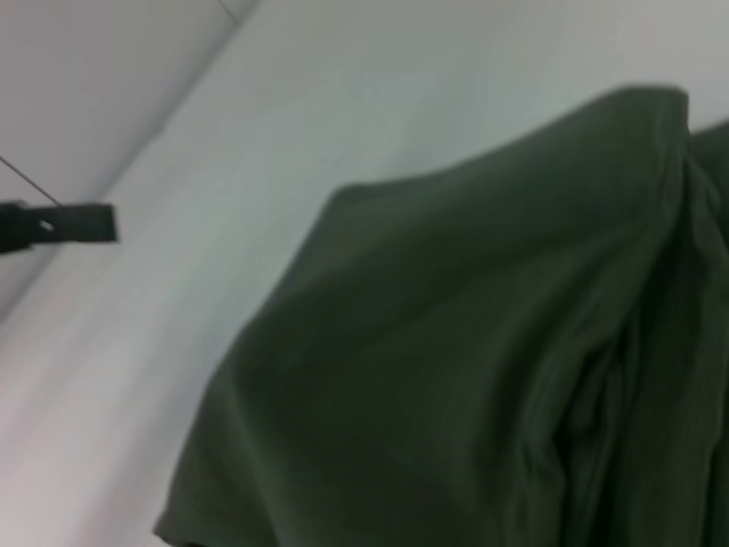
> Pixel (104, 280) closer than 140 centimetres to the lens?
Yes
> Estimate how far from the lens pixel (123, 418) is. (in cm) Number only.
50.4
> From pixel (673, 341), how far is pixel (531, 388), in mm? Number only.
57
